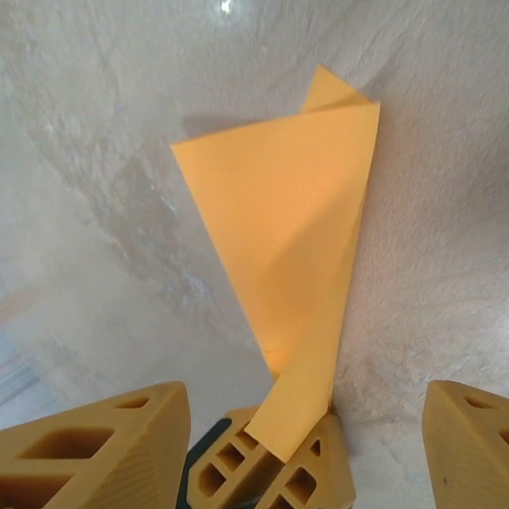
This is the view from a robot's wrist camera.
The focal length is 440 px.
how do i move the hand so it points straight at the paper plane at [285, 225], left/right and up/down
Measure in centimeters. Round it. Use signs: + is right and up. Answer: -1, +1
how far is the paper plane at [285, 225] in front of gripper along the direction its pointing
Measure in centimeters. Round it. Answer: 7
